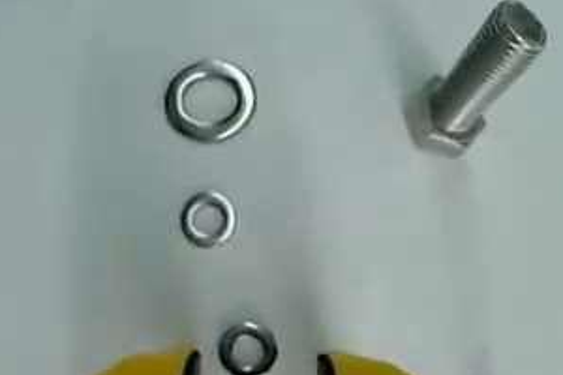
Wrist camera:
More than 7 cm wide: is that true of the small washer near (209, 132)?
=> No
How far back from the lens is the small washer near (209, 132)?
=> Roughly 14.6 cm.
